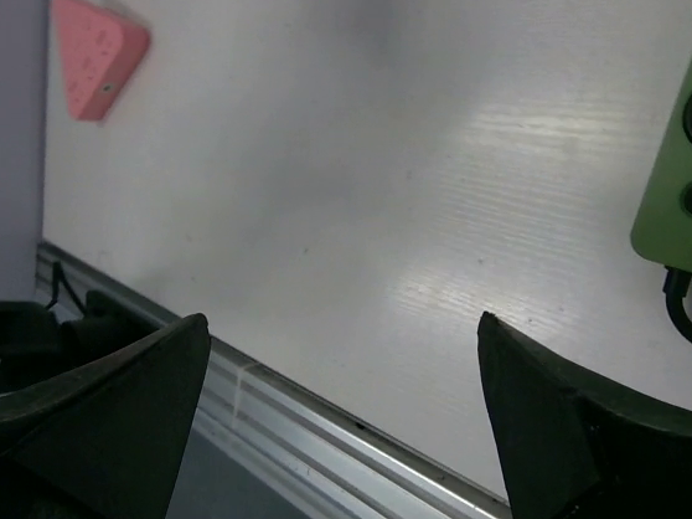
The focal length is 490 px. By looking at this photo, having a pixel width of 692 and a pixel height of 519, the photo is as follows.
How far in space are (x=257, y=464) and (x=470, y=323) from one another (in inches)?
10.18

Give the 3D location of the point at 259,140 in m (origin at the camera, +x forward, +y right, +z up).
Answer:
(0.415, -0.073, 0.100)

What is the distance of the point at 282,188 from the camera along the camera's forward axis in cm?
40.1

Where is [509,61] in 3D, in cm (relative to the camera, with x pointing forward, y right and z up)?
(27.4, 9.3, 11.2)

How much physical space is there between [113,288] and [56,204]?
209mm

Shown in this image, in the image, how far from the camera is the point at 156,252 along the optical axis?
53.4cm

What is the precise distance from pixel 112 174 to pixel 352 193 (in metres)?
0.379

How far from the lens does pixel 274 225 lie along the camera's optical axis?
0.409 m

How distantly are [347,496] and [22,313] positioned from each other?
1.175 ft

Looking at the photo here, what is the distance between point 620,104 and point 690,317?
108 millimetres

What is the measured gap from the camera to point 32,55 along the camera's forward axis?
69.6 cm

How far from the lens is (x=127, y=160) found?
56.6 centimetres

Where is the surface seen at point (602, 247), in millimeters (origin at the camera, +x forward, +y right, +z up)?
(247, 132, 6)

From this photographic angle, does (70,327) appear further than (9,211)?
No

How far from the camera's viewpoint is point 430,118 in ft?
1.011

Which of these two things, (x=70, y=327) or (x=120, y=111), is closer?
(x=70, y=327)

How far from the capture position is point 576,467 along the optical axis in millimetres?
78

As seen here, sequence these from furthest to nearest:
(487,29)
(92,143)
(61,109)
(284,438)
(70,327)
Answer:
(61,109)
(92,143)
(70,327)
(284,438)
(487,29)

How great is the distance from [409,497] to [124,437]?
0.285 m

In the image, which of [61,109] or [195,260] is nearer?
[195,260]

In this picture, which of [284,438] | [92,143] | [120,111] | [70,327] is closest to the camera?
[284,438]

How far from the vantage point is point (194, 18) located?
1.535ft

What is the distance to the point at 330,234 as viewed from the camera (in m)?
0.369
